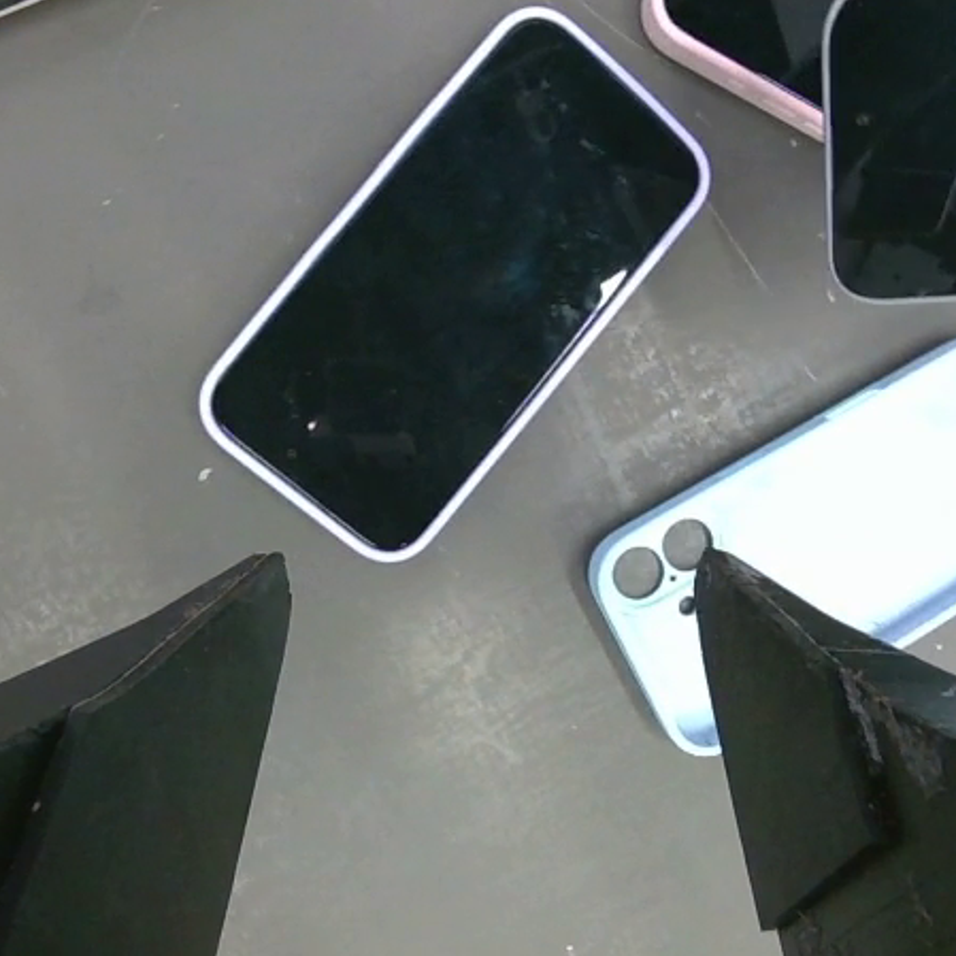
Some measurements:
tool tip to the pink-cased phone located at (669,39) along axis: 16.6 centimetres
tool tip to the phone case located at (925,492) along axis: 8.5 centimetres
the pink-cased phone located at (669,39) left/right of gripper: Right
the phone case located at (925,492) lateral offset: Right: 14.0 centimetres
